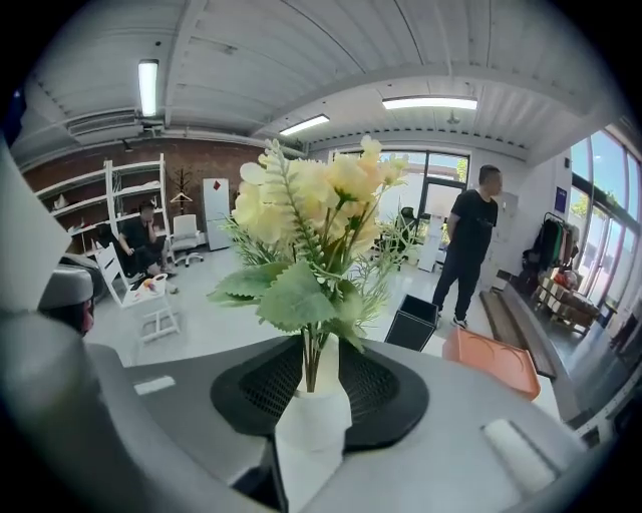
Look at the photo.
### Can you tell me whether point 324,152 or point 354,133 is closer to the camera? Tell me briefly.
Point 354,133.

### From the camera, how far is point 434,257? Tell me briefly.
It's 2.47 m away.

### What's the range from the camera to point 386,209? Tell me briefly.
The camera is 3.54 m from point 386,209.

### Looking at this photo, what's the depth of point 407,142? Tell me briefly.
2.52 m, roughly.

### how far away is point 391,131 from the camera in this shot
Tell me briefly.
Depth: 2.56 m.

